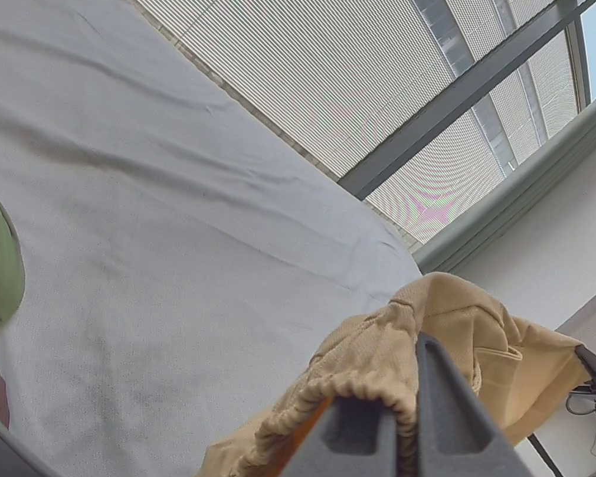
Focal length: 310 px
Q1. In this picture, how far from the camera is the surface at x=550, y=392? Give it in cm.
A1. It's roughly 25 cm from the lens.

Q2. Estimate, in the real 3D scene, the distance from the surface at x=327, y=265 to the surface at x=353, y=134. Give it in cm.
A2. 87 cm

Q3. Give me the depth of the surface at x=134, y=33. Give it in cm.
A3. Around 69 cm.

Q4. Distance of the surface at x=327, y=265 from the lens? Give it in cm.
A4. 78 cm.

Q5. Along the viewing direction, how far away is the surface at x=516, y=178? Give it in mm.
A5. 1554 mm.

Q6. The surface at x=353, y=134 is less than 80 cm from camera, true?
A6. no

